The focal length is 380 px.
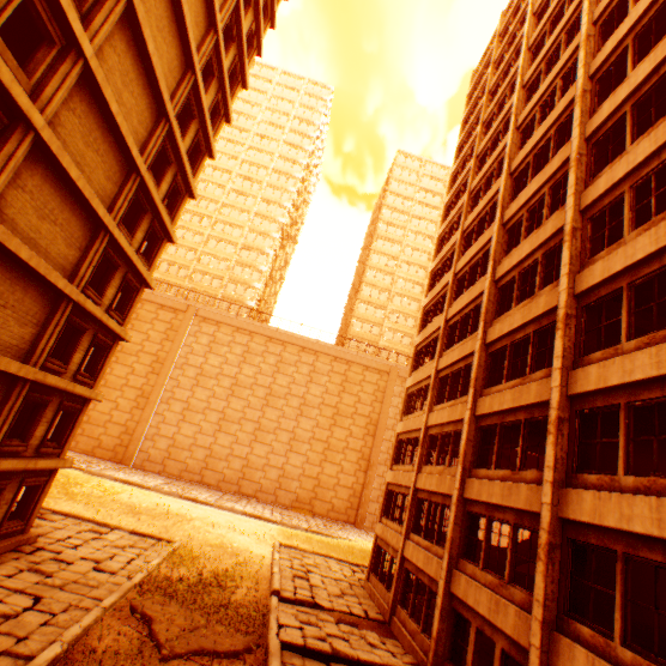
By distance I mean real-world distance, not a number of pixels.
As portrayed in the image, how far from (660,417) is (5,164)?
18.6m

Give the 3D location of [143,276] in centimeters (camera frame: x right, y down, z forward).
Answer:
(-927, -275, 1895)

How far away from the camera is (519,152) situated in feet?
61.1

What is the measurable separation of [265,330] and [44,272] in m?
33.3

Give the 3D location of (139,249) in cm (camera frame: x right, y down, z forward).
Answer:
(-922, -394, 1854)

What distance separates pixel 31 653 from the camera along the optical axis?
9047 millimetres

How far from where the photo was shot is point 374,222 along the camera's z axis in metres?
69.6

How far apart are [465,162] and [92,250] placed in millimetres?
25405

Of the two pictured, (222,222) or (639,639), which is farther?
(222,222)

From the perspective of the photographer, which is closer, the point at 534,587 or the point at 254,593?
the point at 534,587

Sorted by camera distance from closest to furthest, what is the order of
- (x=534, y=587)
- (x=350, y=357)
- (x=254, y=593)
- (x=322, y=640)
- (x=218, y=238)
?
(x=534, y=587), (x=322, y=640), (x=254, y=593), (x=350, y=357), (x=218, y=238)

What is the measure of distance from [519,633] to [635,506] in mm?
4520

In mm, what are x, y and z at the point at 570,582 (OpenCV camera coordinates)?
(5273, 5549, 8273)

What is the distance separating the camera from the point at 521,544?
65.1ft

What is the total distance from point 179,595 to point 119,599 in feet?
6.35

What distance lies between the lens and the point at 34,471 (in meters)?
15.5

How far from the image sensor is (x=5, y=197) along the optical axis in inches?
423

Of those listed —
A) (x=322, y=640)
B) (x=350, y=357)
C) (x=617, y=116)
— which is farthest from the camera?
(x=350, y=357)

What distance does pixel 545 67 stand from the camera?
18.9 metres

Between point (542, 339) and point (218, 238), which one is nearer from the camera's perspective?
point (542, 339)

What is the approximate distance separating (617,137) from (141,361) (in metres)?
44.0

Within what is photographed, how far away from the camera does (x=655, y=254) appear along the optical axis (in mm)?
8669

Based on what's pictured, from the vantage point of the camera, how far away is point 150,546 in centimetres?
1957
